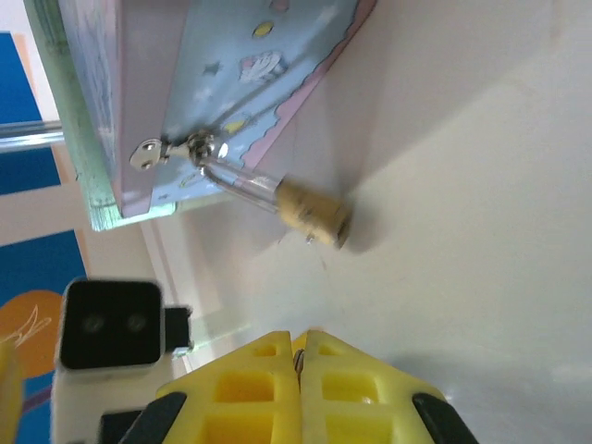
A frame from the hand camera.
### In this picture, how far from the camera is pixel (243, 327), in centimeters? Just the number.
31.7

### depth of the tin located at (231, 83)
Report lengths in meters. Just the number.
0.123

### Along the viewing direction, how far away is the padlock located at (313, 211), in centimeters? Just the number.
13.3

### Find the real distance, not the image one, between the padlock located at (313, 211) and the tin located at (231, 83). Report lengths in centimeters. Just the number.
5.2

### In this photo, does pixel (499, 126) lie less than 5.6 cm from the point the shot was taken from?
no

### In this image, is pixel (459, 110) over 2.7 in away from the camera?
yes

